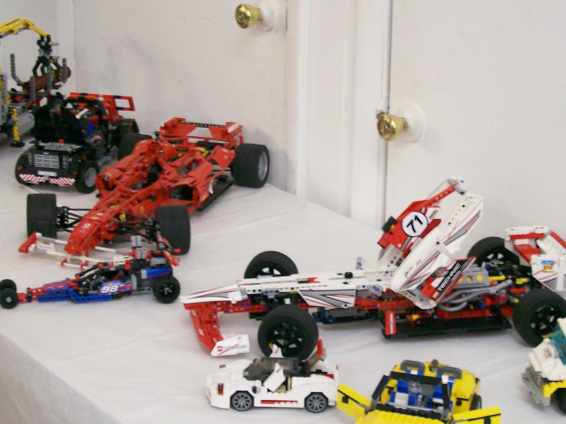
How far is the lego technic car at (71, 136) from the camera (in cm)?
275.6
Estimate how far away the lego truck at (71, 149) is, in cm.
275.6
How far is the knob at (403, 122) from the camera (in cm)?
228.3
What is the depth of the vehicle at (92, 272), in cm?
212.4
